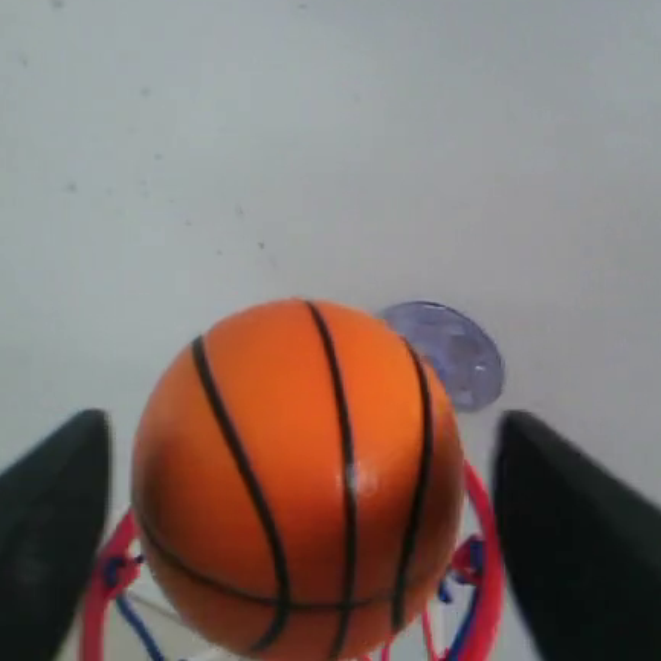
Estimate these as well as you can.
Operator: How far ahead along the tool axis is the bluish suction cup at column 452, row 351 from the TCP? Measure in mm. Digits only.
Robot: 93
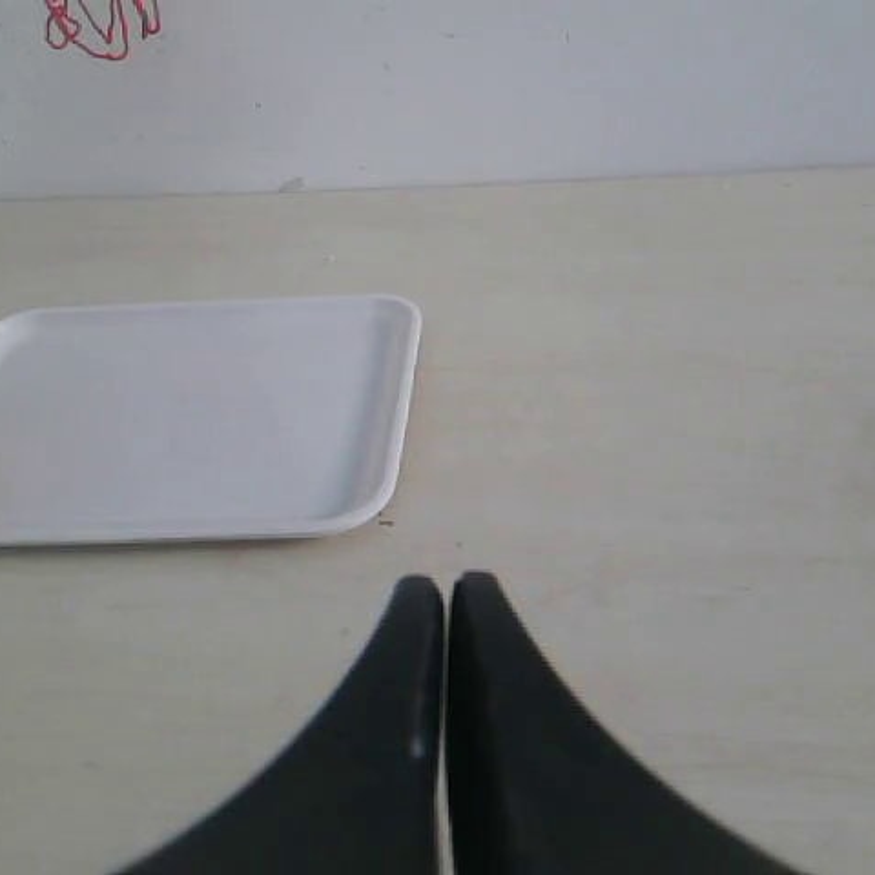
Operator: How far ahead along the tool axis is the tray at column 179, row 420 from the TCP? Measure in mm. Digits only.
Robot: 327
